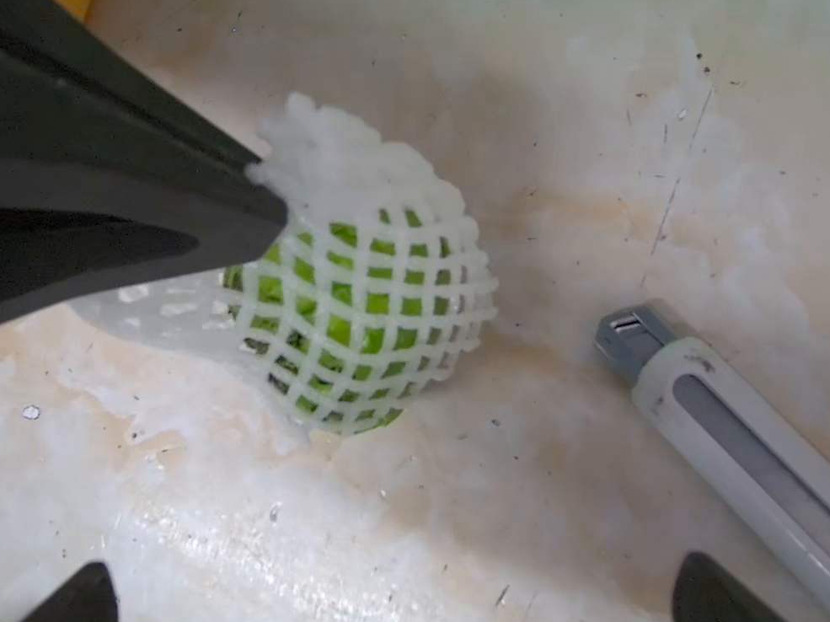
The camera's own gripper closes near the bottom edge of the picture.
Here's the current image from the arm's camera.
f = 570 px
Centering the claw on the custard apple located at 338,234 means moving it 1.1cm to the left and 4.0cm up.
In this image, the utility knife located at 732,430 sits on the gripper's right.
The fingertips would draw level with the utility knife located at 732,430 after a forward move of 7.0cm.
